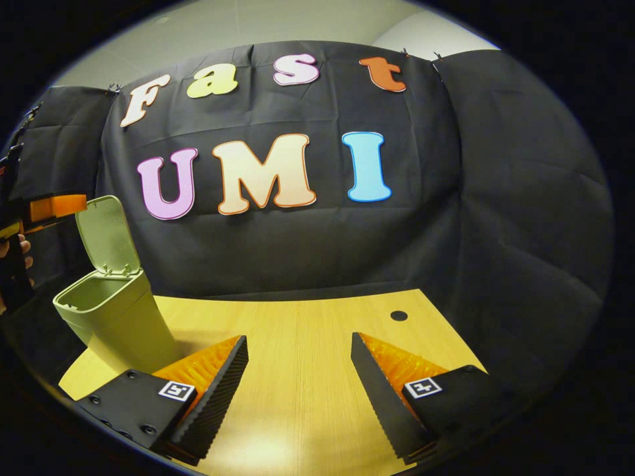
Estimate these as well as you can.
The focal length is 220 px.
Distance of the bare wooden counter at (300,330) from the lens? 57.4 cm
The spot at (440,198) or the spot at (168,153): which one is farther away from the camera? the spot at (440,198)
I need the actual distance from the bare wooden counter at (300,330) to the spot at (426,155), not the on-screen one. 80.0 cm
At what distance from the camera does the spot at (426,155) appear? 68.1 cm
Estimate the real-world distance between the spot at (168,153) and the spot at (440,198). 103.2 cm
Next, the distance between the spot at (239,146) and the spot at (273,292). 63.4 cm
